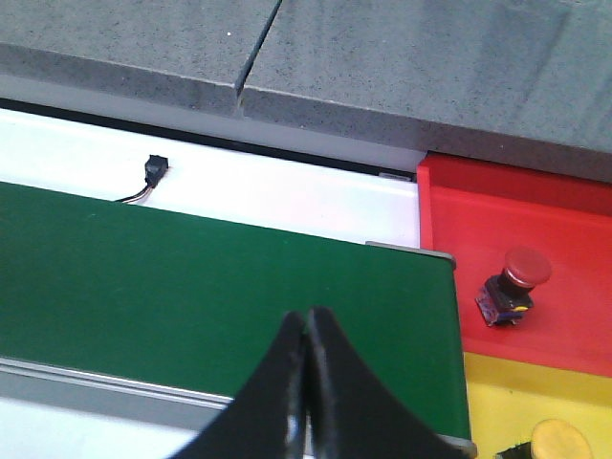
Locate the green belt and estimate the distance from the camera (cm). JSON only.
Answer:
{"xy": [190, 277], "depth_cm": 35.9}

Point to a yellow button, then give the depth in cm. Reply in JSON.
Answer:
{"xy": [562, 442], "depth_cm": 29.7}

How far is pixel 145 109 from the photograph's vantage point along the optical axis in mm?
555

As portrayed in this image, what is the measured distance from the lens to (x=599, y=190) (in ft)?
1.772

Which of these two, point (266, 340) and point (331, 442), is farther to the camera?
point (266, 340)

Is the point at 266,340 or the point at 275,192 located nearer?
the point at 266,340

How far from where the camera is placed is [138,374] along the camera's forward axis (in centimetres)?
30.6

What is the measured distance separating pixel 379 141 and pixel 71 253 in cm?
32.8

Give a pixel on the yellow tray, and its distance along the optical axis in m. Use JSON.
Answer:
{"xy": [496, 402], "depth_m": 0.391}

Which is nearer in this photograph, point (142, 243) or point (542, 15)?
point (142, 243)

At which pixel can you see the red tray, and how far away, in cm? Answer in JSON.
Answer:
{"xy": [535, 219], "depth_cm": 55.0}

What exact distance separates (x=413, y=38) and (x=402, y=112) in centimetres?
18.3

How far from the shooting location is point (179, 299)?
0.346 metres

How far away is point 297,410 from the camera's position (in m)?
0.075

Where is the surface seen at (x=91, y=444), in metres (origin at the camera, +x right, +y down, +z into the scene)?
(-0.151, 0.161, 0.338)

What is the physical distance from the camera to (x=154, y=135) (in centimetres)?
57.9

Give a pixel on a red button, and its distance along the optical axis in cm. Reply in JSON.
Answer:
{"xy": [513, 283], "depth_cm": 40.1}

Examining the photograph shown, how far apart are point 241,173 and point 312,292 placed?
0.230 metres

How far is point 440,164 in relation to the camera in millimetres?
547

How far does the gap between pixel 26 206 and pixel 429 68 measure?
0.458 m

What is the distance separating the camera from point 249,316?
0.343 m

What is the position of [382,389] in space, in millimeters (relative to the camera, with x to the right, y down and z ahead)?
(13, 29, 79)
